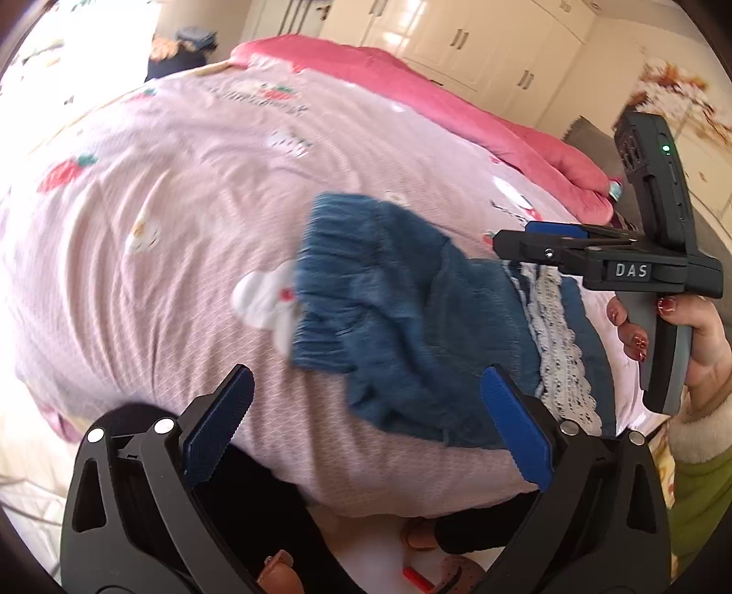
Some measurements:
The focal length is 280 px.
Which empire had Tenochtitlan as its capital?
The Aztec Empire
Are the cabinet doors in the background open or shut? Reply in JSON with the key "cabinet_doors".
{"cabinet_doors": "shut"}
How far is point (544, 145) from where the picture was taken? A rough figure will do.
approximately 38 in
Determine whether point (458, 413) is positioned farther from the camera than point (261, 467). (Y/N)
Y
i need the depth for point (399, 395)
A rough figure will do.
approximately 6 in
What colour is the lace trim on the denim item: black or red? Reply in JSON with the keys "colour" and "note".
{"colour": "white", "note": "The lace trim is neither black nor red; it is white or cream."}
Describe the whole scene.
A crumpled blue denim item with lace trim lies on a bed covered by a pale pink printed sheet, with a brighter pink cover bunched along the far side. Cream cabinets stand in the background, and a hand with red nail polish holds a black gripper device marked "DAS" at the right. Another gripper's black jaws with blue pads reach in from the bottom of the view.
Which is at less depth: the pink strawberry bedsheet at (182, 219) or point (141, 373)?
point (141, 373)
